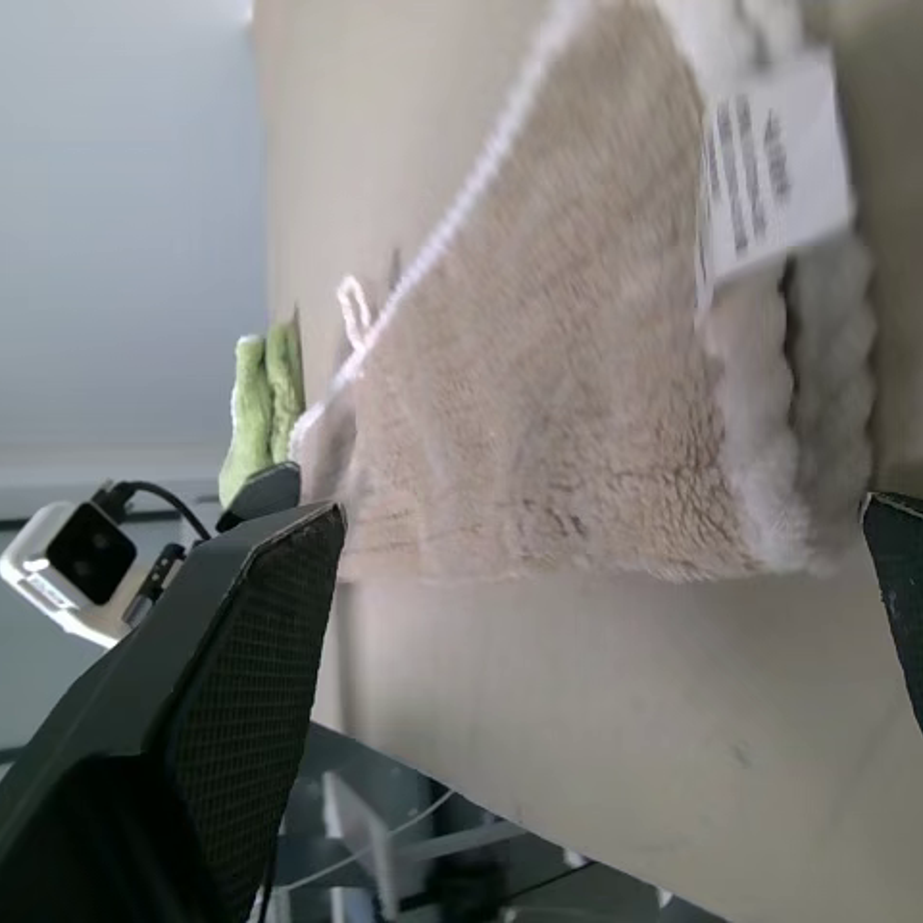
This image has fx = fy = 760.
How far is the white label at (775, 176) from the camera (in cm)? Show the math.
True span ≈ 2.0 cm
Opposite edges: (700, 187), (844, 166)
Span in the image = sqrt((844 - 700)^2 + (187 - 166)^2) = 146 px
Distance = focal length * true span / span in the image = 760 * 2.0 / 146 = 10.4 cm
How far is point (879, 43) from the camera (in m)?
0.093
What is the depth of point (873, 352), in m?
0.096
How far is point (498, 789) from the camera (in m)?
0.236
